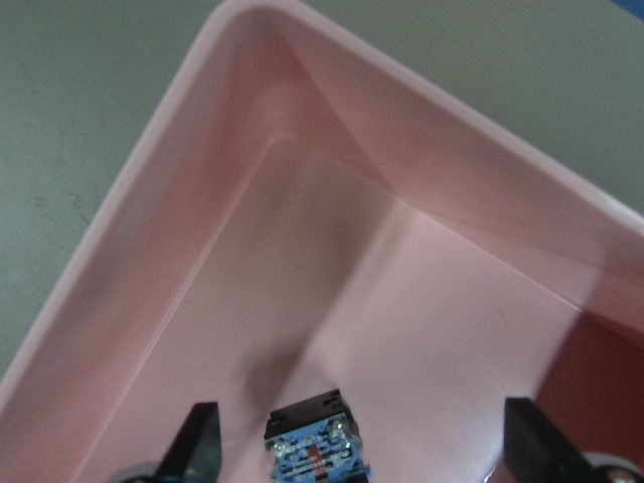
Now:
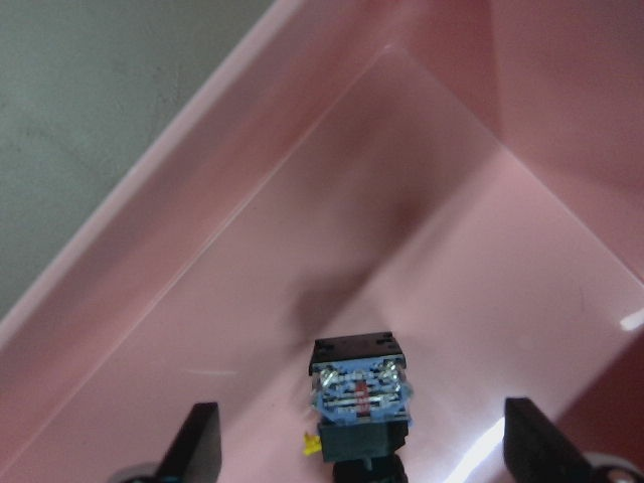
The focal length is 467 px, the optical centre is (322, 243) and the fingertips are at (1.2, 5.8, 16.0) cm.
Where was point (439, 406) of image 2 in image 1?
[399, 447]
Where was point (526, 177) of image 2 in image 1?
[430, 223]
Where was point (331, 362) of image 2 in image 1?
[282, 434]
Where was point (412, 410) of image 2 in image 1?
[370, 459]
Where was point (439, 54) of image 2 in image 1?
[317, 136]
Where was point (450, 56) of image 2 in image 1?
[325, 137]
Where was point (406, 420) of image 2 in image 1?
[362, 472]
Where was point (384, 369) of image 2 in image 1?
[331, 430]
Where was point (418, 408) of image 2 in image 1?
[378, 454]
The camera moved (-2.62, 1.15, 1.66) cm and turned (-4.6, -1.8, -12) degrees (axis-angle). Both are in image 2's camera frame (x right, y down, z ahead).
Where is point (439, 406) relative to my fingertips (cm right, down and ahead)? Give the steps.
Match in image 1: (399, 447)
Lens distortion: small
Corrected for the turn = (399, 447) rotated by (4.6, 1.8, 12) degrees = (372, 417)
Shift in x = 372 - 439 = -67 px
Pixels from centre = 372 - 322 = 50 px
Depth = (focal length * move right - pixels from centre * move ahead) / shift = (467 * (-2.62) - 50 * 1.66) / (-67) = (-1223.54 - 83) / (-67) = -1306.54 / (-67) = 19.5 cm
Right of the camera = (x - centre x) * depth / focal length = (439 - 322) * 19.5 / 467 = 4.9 cm
Down from the camera = (y - centre y) * depth / focal length = (406 - 243) * 19.5 / 467 = 6.8 cm
From the fingertips = (right, down, depth) - fingertips = (4.9, 6.8, 19.5) - (1.2, 5.8, 16.0) = (3.7, 1.0, 3.5) cm
Between the fingers? no
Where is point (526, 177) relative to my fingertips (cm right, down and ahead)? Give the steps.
Match in image 1: (430, 223)
Lens distortion: small
Corrected for the turn = (430, 223) rotated by (4.6, 1.8, 12) degrees = (452, 210)
Shift in x = 452 - 526 = -74 px
Pixels from centre = 452 - 322 = 130 px
Depth = (focal length * move right - pixels from centre * move ahead) / shift = (467 * (-2.62) - 130 * 1.66) / (-74) = (-1223.54 - 215.8) / (-74) = -1439.34 / (-74) = 19.5 cm
Right of the camera = (x - centre x) * depth / focal length = (526 - 322) * 19.5 / 467 = 8.5 cm
Down from the camera = (y - centre y) * depth / focal length = (177 - 243) * 19.5 / 467 = -2.8 cm
From the fingertips = (right, down, depth) - fingertips = (8.5, -2.8, 19.5) - (1.2, 5.8, 16.0) = (7.3, -8.6, 3.5) cm
Between the fingers? no
